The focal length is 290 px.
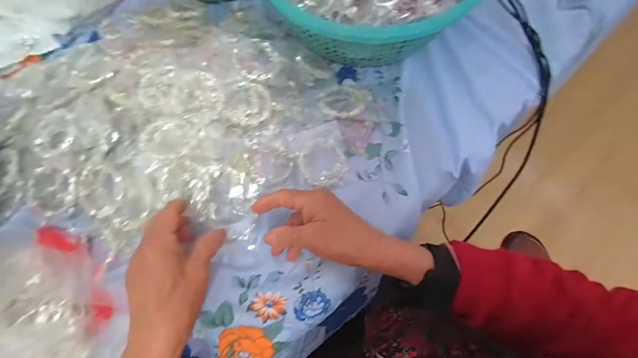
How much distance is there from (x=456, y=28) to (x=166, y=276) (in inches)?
19.27

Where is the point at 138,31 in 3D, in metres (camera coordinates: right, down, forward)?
(-0.274, -0.224, 0.433)

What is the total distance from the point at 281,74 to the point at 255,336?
12.34 inches

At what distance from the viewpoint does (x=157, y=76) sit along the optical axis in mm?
354

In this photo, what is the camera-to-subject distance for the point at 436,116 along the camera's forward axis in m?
0.379

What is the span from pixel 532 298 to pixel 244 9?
20.83 inches

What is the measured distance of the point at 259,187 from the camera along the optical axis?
0.339m

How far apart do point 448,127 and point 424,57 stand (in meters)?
0.122

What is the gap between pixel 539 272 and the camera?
254mm

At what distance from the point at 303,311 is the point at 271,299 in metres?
0.037

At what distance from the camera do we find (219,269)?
323mm

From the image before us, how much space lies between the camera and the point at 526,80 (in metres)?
0.394

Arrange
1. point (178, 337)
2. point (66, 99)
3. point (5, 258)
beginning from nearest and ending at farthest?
point (178, 337) < point (5, 258) < point (66, 99)

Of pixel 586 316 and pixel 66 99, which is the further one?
pixel 66 99

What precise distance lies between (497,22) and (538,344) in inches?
16.39

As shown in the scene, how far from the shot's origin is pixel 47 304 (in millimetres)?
295

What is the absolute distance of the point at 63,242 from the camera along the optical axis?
1.075 ft

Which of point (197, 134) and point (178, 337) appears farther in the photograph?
point (197, 134)

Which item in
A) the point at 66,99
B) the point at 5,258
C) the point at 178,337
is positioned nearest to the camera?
the point at 178,337

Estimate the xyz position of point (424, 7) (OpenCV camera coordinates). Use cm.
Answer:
(12.2, -19.7, 32.8)

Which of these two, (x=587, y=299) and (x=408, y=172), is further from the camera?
(x=408, y=172)

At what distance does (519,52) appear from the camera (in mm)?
400

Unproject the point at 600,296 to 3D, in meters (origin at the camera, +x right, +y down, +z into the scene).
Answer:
(0.239, 0.100, 0.243)
